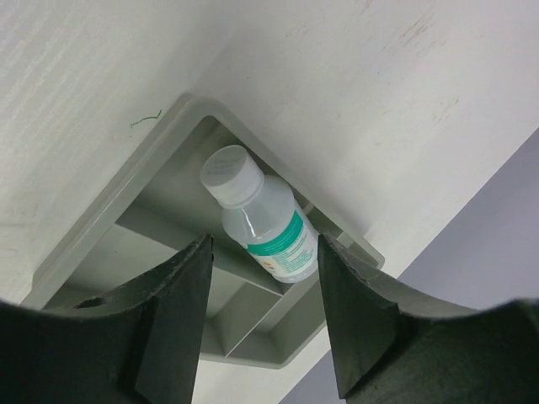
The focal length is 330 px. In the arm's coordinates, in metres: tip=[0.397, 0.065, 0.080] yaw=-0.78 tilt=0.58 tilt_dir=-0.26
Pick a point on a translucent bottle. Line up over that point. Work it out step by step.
Translucent bottle: pixel (262, 228)
Spot straight below the gripper: (235, 205)
Offset right in the image ≈ 0.011 m
Offset up in the image ≈ -0.016 m
Image right, in the arm's axes = (cos(yaw), sin(yaw)) = (cos(-0.78), sin(-0.78)) = (0.711, -0.703)
Image up, in the arm's axes = (-sin(yaw), cos(yaw)) = (0.703, 0.711)
Move = offset right * image right + offset up * image up = 0.011 * (0.711, -0.703) + (-0.016) * (0.703, 0.711) = (-0.003, -0.019) m
New position = tip + move = (0.397, 0.065) + (-0.003, -0.019) = (0.394, 0.046) m
Length of the move = sqrt((-0.003)^2 + (-0.019)^2) = 0.019 m
Lined up already (within 0.02 m)? 0.019 < 0.02, so yes
